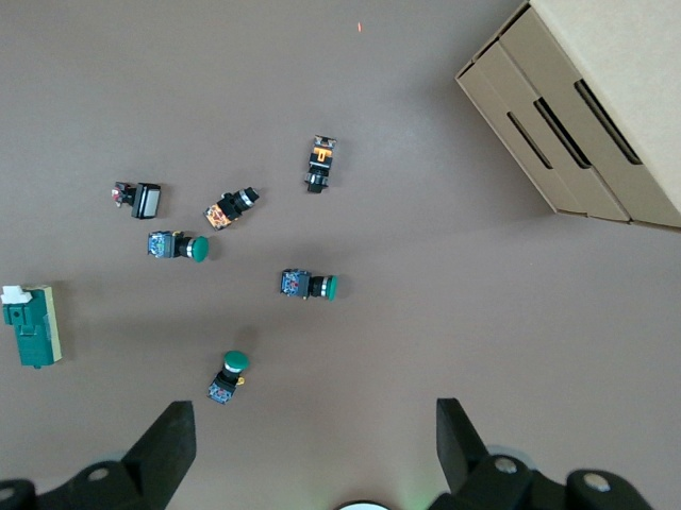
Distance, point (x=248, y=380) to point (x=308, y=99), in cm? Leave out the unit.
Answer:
43.8
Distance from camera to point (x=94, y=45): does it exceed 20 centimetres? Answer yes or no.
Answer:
yes
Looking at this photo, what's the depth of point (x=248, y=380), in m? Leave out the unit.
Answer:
0.655
